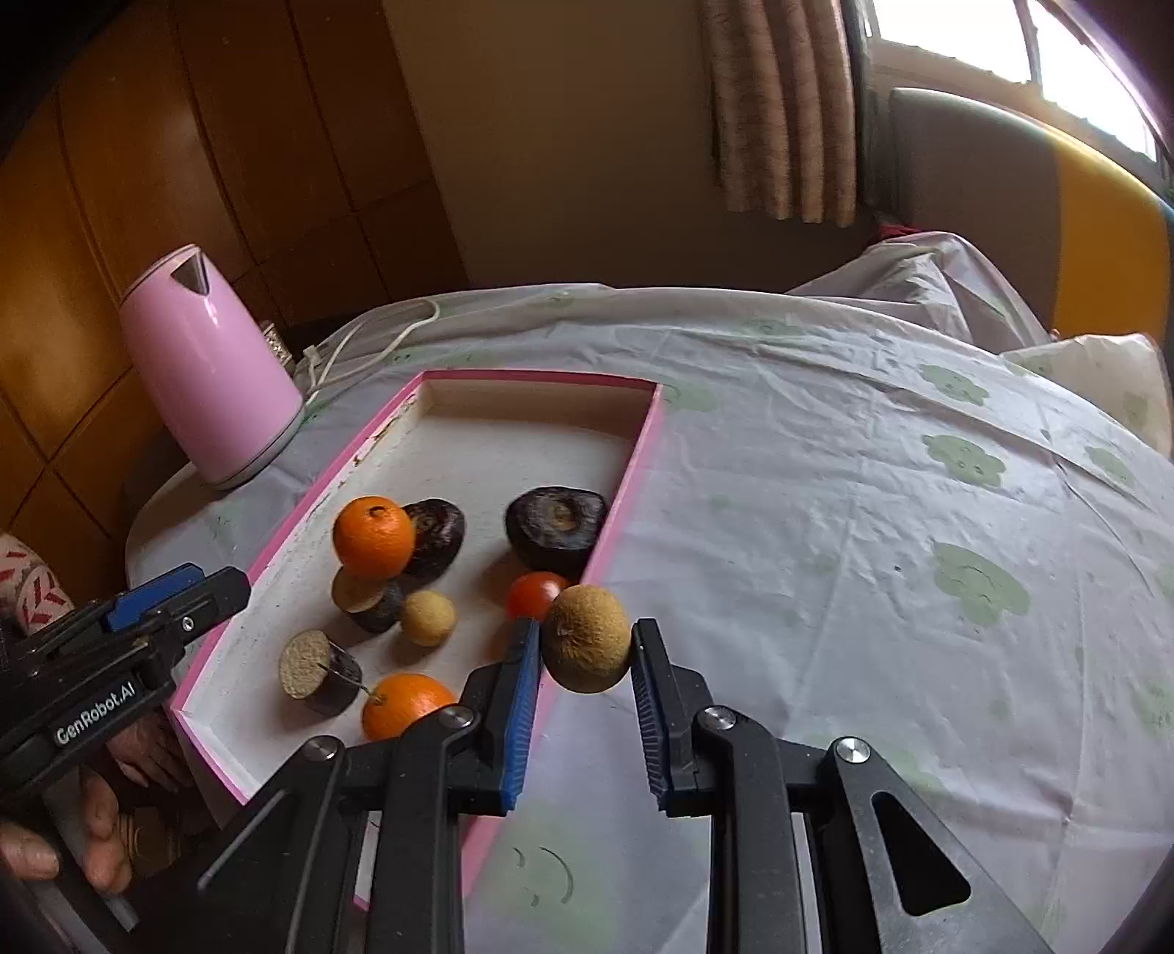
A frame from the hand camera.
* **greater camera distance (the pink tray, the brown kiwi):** the pink tray
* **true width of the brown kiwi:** 23 millimeters
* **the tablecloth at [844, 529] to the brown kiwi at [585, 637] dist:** 164 millimeters
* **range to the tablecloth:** 202 millimeters
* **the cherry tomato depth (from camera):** 180 millimeters
